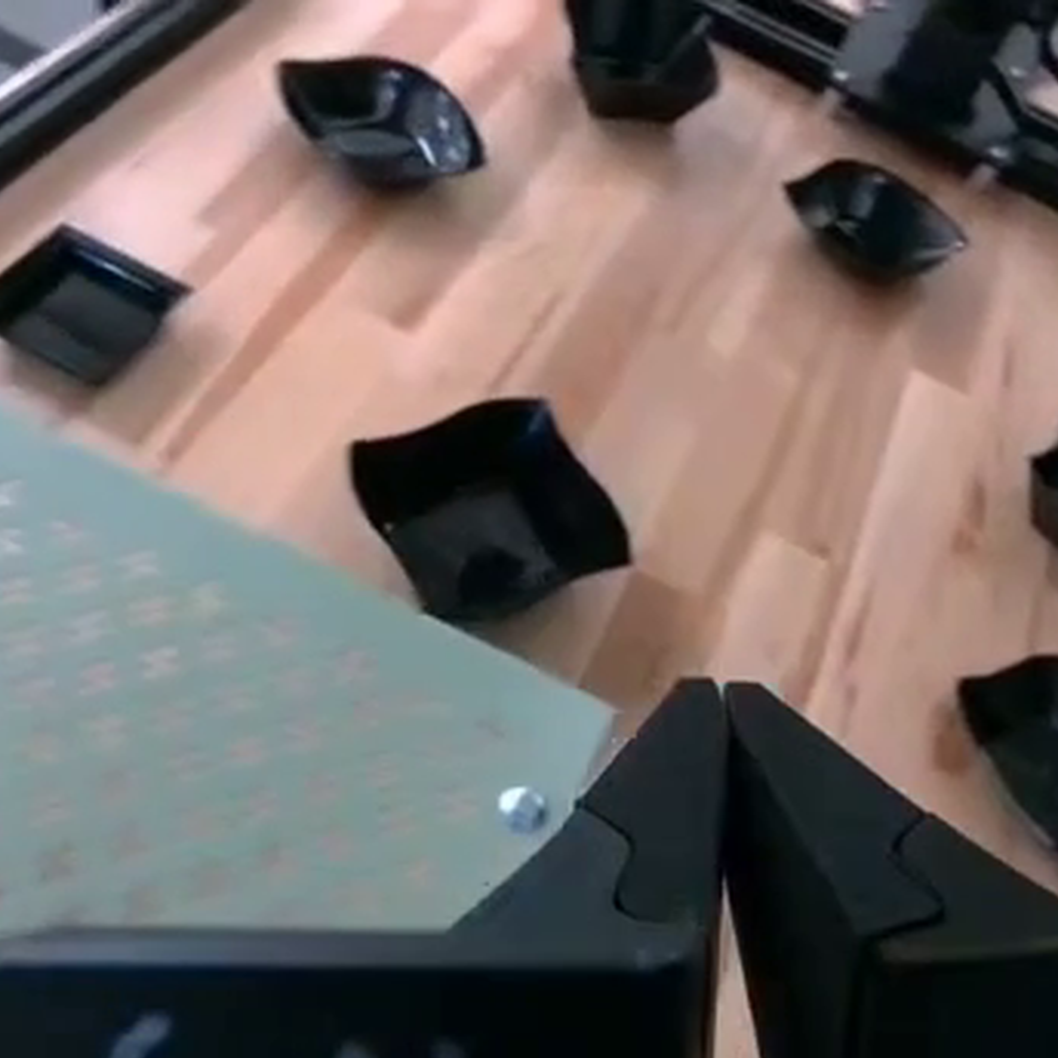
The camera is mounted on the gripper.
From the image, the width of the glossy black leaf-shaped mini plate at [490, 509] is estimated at 3.2 inches.
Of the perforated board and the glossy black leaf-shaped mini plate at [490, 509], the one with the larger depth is the glossy black leaf-shaped mini plate.
